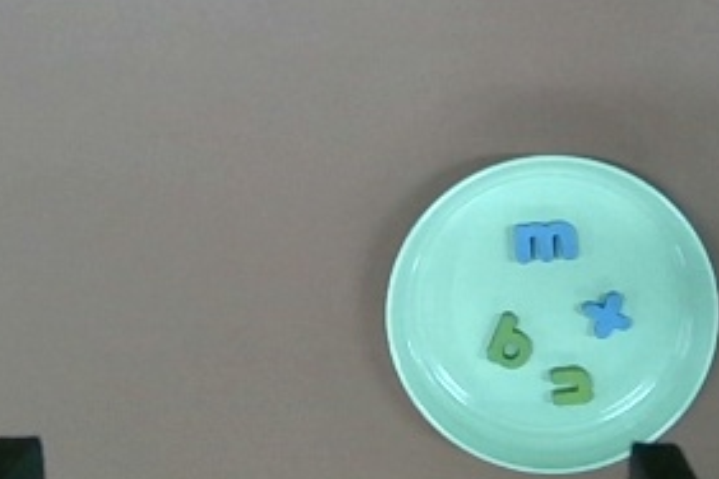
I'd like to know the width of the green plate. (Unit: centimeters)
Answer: 19.8 cm
